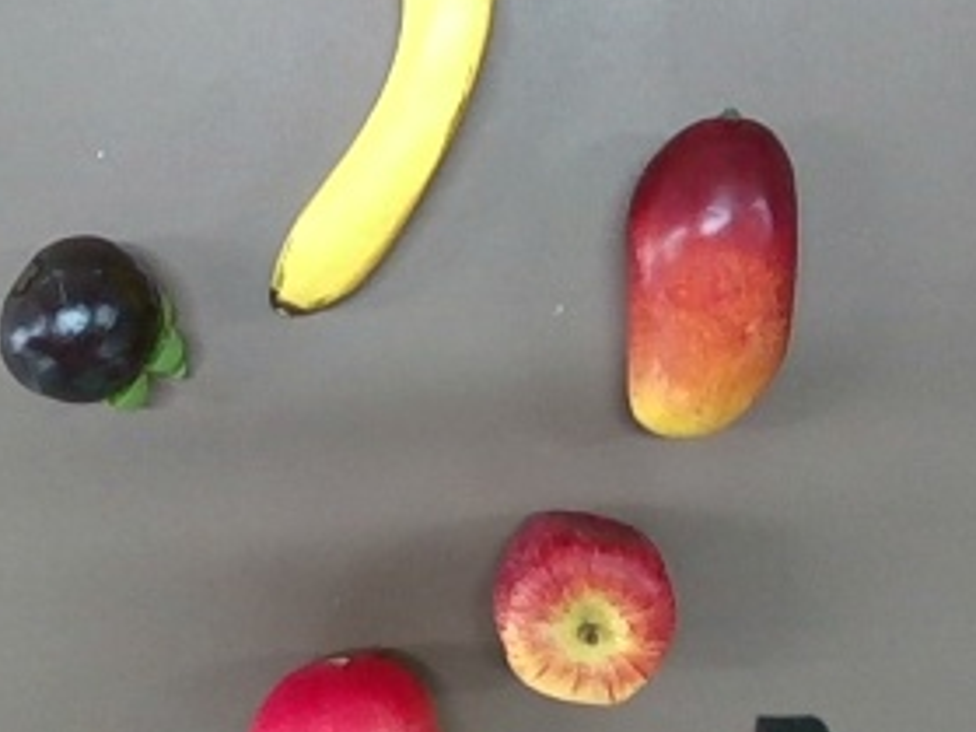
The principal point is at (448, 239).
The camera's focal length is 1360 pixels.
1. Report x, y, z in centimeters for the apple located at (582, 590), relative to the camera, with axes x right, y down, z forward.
(4.9, 12.7, 49.0)
